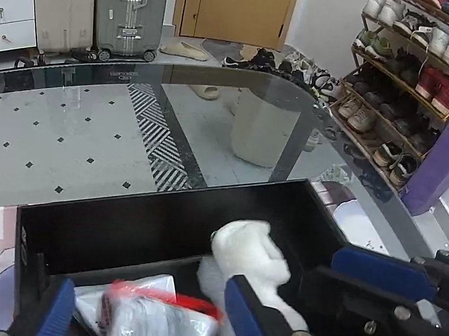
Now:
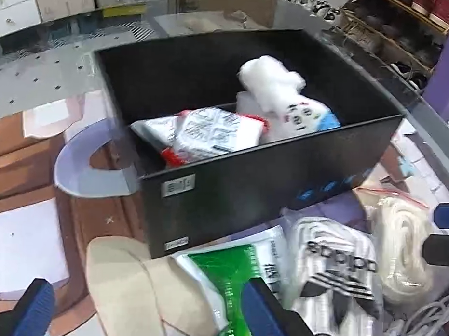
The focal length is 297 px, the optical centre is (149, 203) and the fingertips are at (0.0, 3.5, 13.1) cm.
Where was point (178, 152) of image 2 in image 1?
out of view
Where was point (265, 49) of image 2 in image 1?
[253, 206]
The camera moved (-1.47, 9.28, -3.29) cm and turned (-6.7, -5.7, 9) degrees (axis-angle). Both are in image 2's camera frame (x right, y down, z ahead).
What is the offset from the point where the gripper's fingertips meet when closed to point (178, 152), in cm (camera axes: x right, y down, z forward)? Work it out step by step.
Same point in image 1: out of view, so can't triangulate
Depth by eye ≈ 17.0 cm
Right of the camera = (x - centre x) × depth / focal length = (178 - 149) × 17.0 / 297 = 1.7 cm
Down from the camera = (y - centre y) × depth / focal length = (152 - 203) × 17.0 / 297 = -2.9 cm
Offset = (right, down, depth) - fingertips = (1.7, -2.9, 17.0) - (0.0, 3.5, 13.1) = (1.7, -6.4, 3.9) cm
If I closed now, would that point be between the fingertips? no
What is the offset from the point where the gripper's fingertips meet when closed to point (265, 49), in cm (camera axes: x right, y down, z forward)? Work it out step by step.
Same point in image 1: (253, 206)
Lens distortion: too large to triangulate
Depth by eye ≈ 19.7 cm
Right of the camera ≈ 9.1 cm
Down from the camera ≈ -12.0 cm
Offset = (right, down, depth) - fingertips = (9.1, -12.0, 19.7) - (0.0, 3.5, 13.1) = (9.1, -15.5, 6.6) cm
If I closed now, would that point be between the fingertips? no
